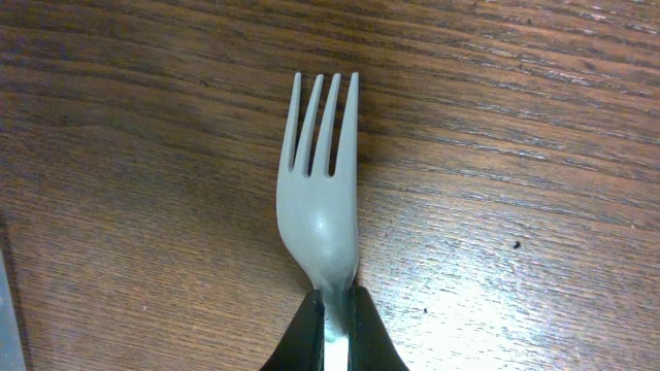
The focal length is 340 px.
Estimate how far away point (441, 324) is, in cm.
10.2
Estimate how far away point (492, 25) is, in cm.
7.8
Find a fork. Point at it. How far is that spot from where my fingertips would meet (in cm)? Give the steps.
Where the fingertips would meet: at (326, 307), depth ≈ 9.5 cm
Fork: at (317, 202), depth ≈ 9.0 cm
Ahead = object depth − fingertip depth = 9.0 − 9.5 = -0.5 cm
Right of the fingertips ≈ -0.2 cm
Down from the fingertips ≈ -3.0 cm
Total distance = √(ahead² + right² + down²) = √((-0.5)² + (-0.2)² + (-3.0)²) = 3.0 cm
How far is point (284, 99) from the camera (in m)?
0.087
